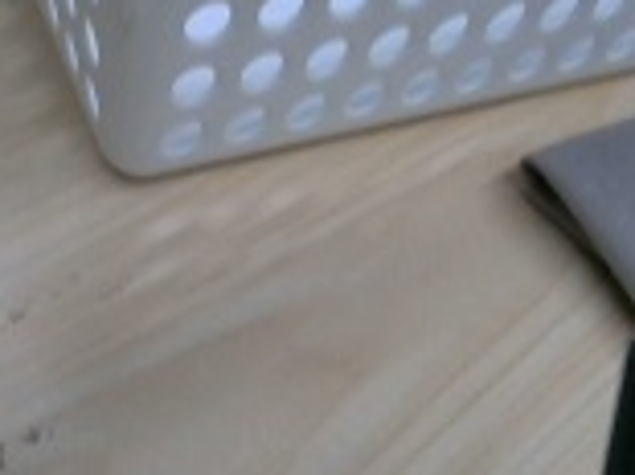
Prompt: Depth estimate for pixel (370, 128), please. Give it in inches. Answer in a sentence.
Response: Along the camera's viewing axis, pixel (370, 128) is 8.6 in out.

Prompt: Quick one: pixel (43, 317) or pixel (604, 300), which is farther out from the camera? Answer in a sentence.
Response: Between pixel (43, 317) and pixel (604, 300), the one that lies farther from the camera is pixel (604, 300).

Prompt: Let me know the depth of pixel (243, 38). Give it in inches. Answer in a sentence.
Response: The depth at pixel (243, 38) is 6.6 in.

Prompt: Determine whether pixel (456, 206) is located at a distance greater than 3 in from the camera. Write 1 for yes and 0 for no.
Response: 1

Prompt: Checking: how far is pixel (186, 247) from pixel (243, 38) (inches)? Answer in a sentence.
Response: From pixel (186, 247) to pixel (243, 38) it is 1.8 in.

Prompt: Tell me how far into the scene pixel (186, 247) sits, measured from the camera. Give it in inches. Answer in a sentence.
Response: The distance between the lens and pixel (186, 247) is 7.3 in.

